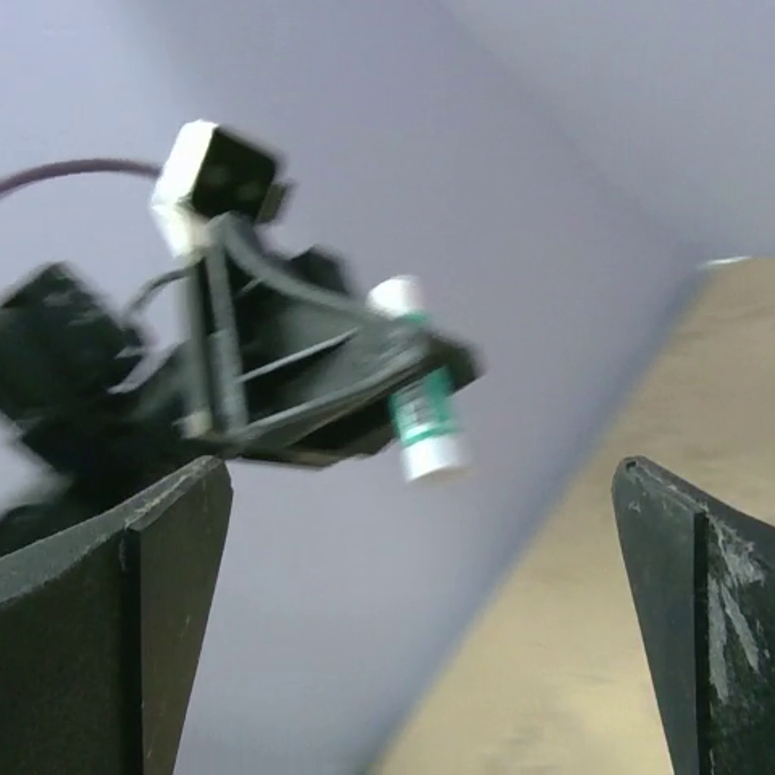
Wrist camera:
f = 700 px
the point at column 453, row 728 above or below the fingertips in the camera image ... below
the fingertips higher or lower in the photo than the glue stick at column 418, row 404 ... lower
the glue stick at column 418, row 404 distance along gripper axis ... 3 in
